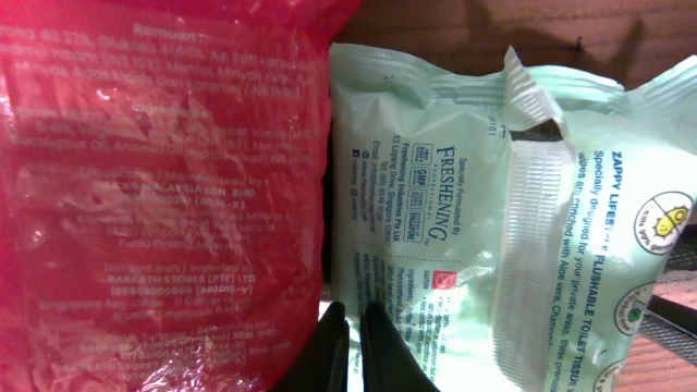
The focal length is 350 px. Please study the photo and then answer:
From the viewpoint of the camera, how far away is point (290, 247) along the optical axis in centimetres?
6.8

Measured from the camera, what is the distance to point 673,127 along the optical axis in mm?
70

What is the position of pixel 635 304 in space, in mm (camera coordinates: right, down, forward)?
(56, 21, 69)

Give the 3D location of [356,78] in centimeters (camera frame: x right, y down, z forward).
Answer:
(0.1, -2.5, 7.5)

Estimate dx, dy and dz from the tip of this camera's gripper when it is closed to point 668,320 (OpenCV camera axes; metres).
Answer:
(0.092, 0.002, 0.005)

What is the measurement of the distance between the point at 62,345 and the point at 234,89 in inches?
2.09

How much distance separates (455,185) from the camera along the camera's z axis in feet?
0.236

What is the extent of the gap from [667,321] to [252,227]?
11.8 cm

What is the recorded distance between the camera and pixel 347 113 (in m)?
0.072

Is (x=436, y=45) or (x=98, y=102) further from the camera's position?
(x=436, y=45)

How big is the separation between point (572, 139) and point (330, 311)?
63mm

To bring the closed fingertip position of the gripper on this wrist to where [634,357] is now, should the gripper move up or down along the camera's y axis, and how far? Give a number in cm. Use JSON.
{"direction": "down", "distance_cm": 2.6}

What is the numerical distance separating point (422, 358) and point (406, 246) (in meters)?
0.029

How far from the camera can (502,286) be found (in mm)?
77

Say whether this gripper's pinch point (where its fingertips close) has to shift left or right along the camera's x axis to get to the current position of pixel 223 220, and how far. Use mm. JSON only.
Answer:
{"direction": "left", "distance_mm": 21}

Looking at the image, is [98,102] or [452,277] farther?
[452,277]

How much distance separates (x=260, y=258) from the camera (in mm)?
66

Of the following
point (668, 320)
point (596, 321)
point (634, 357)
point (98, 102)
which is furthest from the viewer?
point (634, 357)

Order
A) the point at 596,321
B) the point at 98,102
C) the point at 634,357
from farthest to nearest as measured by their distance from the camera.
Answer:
the point at 634,357 → the point at 596,321 → the point at 98,102

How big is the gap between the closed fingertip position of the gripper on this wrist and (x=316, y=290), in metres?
0.026

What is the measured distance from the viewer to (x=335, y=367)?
0.225 ft

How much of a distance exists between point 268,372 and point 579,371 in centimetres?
6.6

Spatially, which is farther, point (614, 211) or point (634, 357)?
point (634, 357)

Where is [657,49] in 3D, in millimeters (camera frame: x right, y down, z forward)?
(82, -40, 94)

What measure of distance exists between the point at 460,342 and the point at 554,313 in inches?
0.86

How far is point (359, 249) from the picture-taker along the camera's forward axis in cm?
8.1

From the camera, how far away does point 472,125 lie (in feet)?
0.233
